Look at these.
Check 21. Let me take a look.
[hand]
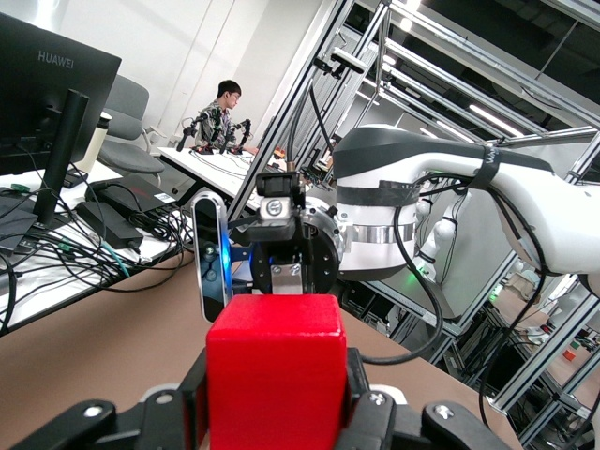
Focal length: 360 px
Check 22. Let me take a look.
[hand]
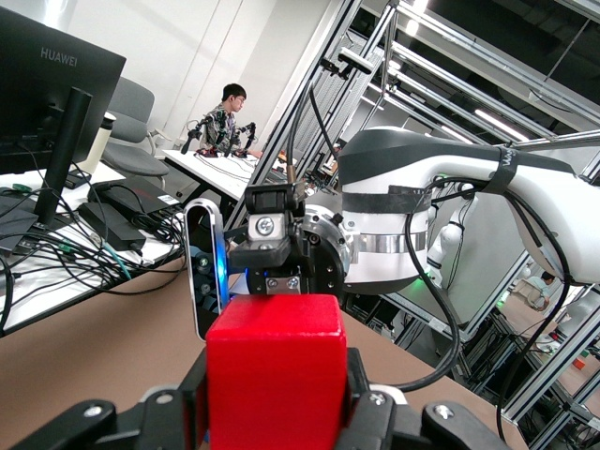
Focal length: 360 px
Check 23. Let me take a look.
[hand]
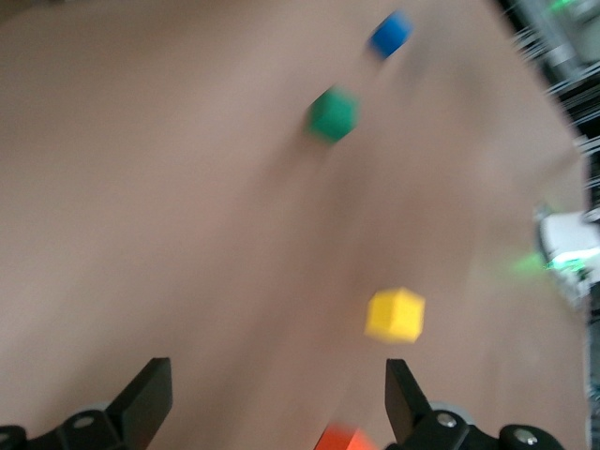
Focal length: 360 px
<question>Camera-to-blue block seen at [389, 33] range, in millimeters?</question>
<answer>668 millimeters</answer>
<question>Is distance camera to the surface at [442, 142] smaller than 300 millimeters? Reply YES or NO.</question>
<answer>NO</answer>
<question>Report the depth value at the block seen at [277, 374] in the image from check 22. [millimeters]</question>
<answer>129 millimeters</answer>
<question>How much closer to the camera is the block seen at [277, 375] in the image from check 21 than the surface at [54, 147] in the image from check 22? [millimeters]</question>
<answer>668 millimeters</answer>
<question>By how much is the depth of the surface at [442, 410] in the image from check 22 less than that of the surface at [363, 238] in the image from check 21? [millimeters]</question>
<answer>326 millimeters</answer>
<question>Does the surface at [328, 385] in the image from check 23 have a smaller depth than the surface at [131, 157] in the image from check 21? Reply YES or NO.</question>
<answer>YES</answer>
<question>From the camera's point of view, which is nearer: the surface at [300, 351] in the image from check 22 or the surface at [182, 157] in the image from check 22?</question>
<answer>the surface at [300, 351] in the image from check 22</answer>
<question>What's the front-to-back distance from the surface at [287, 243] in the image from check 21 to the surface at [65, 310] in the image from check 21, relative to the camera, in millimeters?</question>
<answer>369 millimeters</answer>
